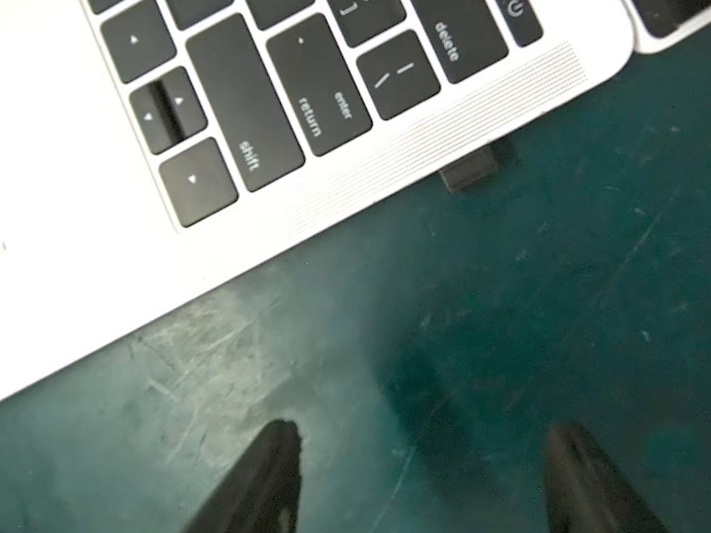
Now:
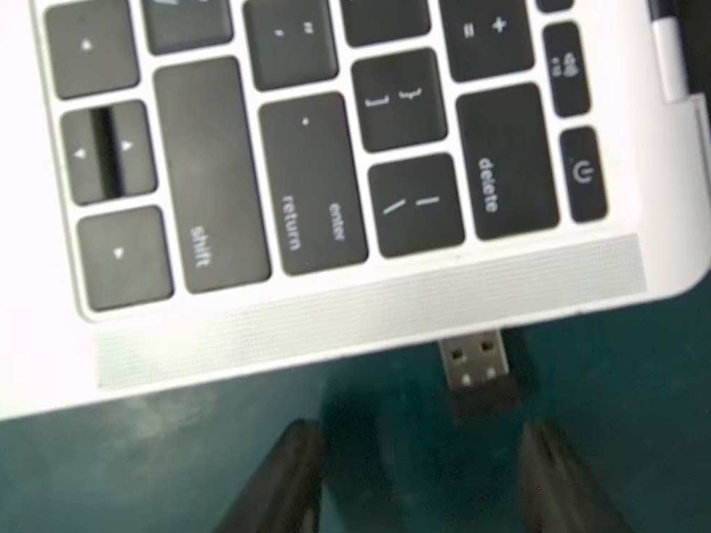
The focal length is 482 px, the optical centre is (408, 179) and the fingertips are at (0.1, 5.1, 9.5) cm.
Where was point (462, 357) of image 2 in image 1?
[460, 172]
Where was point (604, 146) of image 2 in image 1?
out of view
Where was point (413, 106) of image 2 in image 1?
[375, 4]
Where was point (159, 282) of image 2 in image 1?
[227, 191]
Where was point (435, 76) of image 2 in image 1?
out of view
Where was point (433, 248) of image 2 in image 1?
[419, 102]
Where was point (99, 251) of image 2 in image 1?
[178, 182]
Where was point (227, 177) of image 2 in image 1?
[255, 100]
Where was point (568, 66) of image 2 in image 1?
out of view
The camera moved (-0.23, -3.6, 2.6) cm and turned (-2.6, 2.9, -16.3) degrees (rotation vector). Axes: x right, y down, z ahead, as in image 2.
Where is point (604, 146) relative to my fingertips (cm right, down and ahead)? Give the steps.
Match in image 1: out of view, so can't triangulate
Depth by eye ≈ 9.2 cm
Right of the camera = (x - centre x) · depth / focal length = (604 - 408) · 9.2 / 482 = 3.7 cm
Down from the camera = (y - centre y) · depth / focal length = (146 - 179) · 9.2 / 482 = -0.6 cm
Offset = (right, down, depth) - fingertips = (3.7, -0.6, 9.2) - (0.1, 5.1, 9.5) = (3.6, -5.7, -0.3) cm
Between the fingers? no
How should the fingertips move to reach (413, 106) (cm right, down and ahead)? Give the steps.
Match in image 1: (375, 4)
Lens distortion: small
With the camera's turn undone = (375, 4) rotated by (2.6, -2.9, 16.3) degrees = (405, -27)
Disparity in y = -27 - 106 = -133 px
Pixels from centre = -27 - 179 = -206 px
Depth = (focal length · move down - pixels from centre · move ahead) / disparity = (482 · (-3.6) - (-206) · 2.6) / (-133) = (-1735.2 - (-535.6)) / (-133) = -1199.6 / (-133) = 9.0 cm
Right of the camera = (x - centre x) · depth / focal length = (413 - 408) · 9.0 / 482 = 0.1 cm
Down from the camera = (y - centre y) · depth / focal length = (106 - 179) · 9.0 / 482 = -1.4 cm
Offset = (right, down, depth) - fingertips = (0.1, -1.4, 9.0) - (0.1, 5.1, 9.5) = (0.0, -6.5, -0.5) cm
Between the fingers? no
